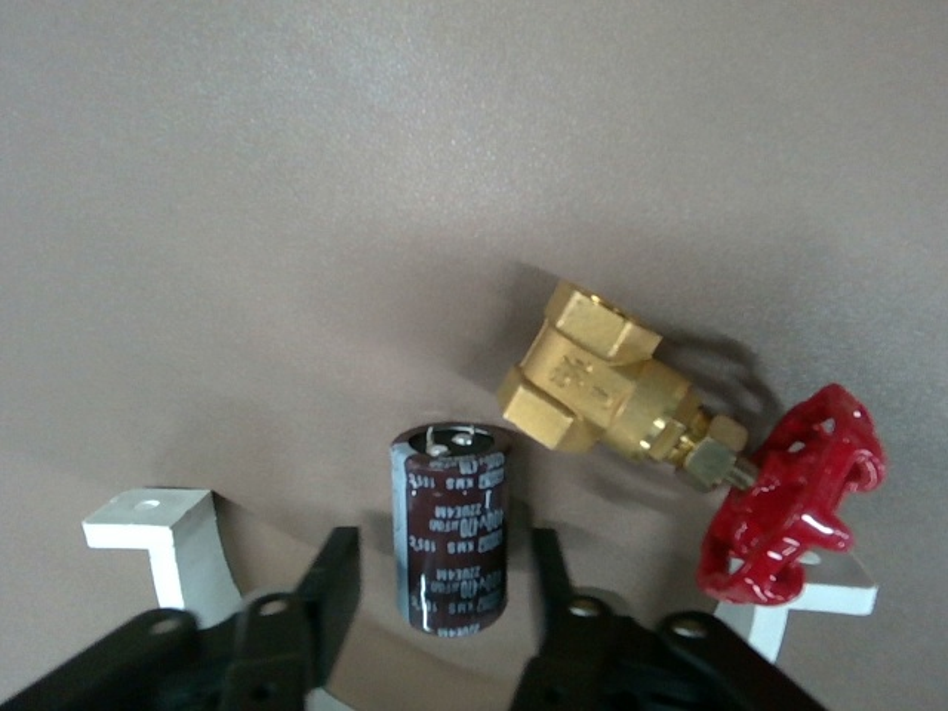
> What would the coordinates of the brass valve be in the camera's reference frame (x right, y down, z forward), in millimeters?
[25, 5, 127]
> In millimeters, what is the displacement from the camera's optical center to the dark brown capacitor? Use the axes x right, y down, z forward.
[-6, 38, 132]
